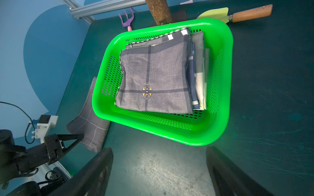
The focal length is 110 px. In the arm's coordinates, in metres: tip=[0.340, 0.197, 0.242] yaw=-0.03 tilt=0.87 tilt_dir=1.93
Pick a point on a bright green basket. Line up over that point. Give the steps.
Bright green basket: pixel (170, 134)
Going straight down, the gripper lands at: (184, 145)
Error right in the picture ≈ -0.028 m
Error up in the picture ≈ 0.019 m
Picture right, in the arm's axes = (cos(yaw), sin(yaw)) = (cos(-0.03), sin(-0.03)) = (1.000, -0.030)
Picture up, in the arm's axes = (-sin(yaw), cos(yaw)) = (0.030, 1.000)
Move = error right × picture right + error up × picture up = -0.028 × (1.000, -0.030) + 0.019 × (0.030, 1.000) = (-0.027, 0.020) m
New position = tip + move = (0.340, 0.197) + (-0.027, 0.020) = (0.313, 0.217) m
Length of the move = √((-0.027)² + 0.020²) = 0.034 m
Already lined up (within 0.02 m)? 0.034 ≥ 0.02, so no
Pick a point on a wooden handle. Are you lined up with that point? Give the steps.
Wooden handle: pixel (246, 12)
Going straight down, the gripper lands at: (184, 145)
Error right in the picture ≈ 0.174 m
Error up in the picture ≈ 0.309 m
Picture right, in the arm's axes = (cos(yaw), sin(yaw)) = (cos(-0.03), sin(-0.03)) = (1.000, -0.030)
Picture up, in the arm's axes = (-sin(yaw), cos(yaw)) = (0.030, 1.000)
Move = error right × picture right + error up × picture up = 0.174 × (1.000, -0.030) + 0.309 × (0.030, 1.000) = (0.183, 0.304) m
New position = tip + move = (0.340, 0.197) + (0.183, 0.304) = (0.523, 0.501) m
Length of the move = √(0.183² + 0.304²) = 0.355 m
Lined up (within 0.02 m)? 0.355 ≥ 0.02, so no
